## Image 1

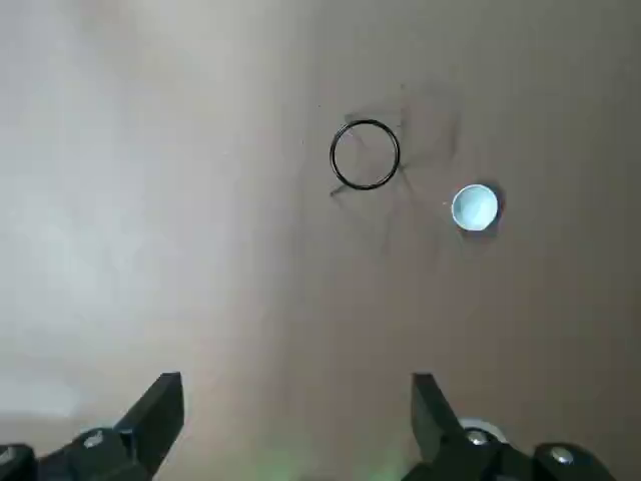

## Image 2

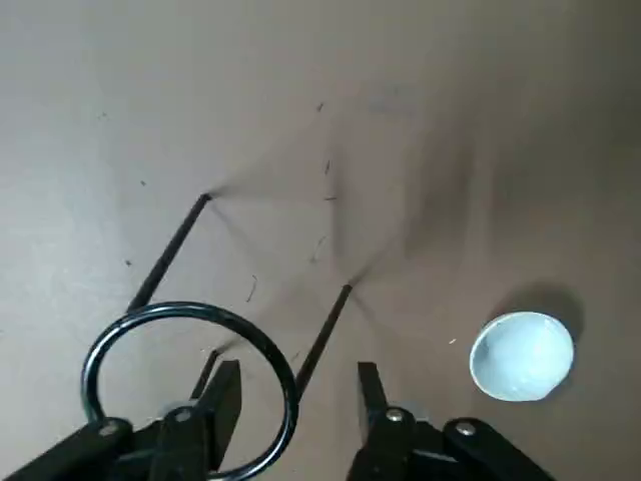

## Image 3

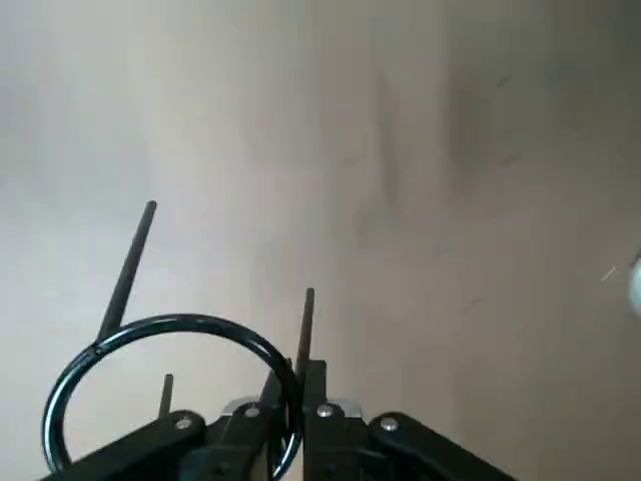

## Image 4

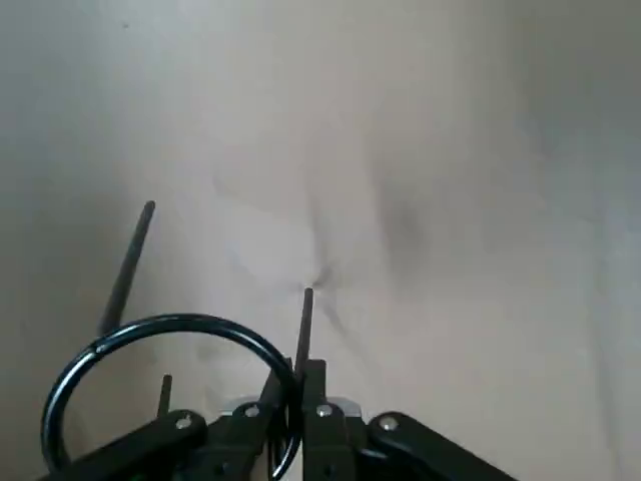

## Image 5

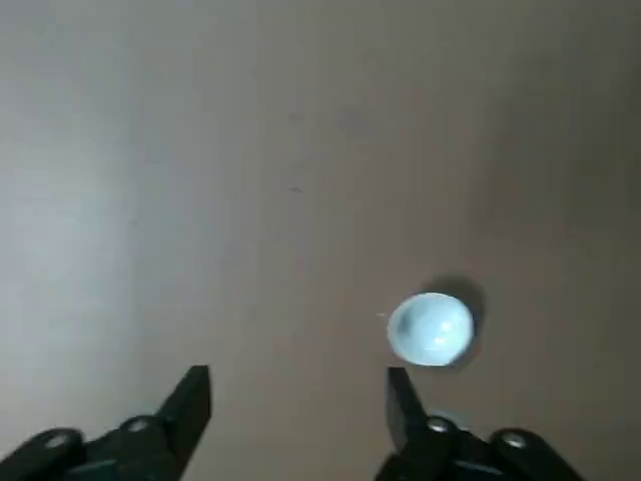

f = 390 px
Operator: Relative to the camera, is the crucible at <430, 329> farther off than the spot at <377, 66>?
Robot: Yes
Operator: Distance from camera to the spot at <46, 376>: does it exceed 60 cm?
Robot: No
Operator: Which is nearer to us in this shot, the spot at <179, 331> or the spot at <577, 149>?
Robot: That would be the spot at <577, 149>.
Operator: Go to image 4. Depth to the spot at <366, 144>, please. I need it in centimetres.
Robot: Depth: 25.6 cm.
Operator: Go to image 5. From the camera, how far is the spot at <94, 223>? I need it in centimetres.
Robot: Maybe 32.1 cm.
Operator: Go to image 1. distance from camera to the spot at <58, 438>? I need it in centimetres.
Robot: Close to 67.2 cm.
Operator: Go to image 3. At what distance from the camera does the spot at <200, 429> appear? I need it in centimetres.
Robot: Its depth is about 10.2 cm.
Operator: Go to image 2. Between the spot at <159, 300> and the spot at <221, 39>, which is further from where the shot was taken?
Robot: The spot at <159, 300> sits farther back.
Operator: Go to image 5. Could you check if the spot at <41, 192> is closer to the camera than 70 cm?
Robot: Yes
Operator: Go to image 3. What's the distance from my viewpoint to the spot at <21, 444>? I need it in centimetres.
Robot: The camera is 35.4 cm from the spot at <21, 444>.
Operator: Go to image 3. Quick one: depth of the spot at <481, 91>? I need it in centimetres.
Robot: 27.5 cm or so.
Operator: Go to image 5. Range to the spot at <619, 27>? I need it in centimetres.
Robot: About 27.2 cm.
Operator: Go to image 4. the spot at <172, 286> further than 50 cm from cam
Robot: No
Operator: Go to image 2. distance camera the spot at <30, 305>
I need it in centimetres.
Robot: Maybe 27.2 cm.
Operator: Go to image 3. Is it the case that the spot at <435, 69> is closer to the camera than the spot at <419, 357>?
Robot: Yes
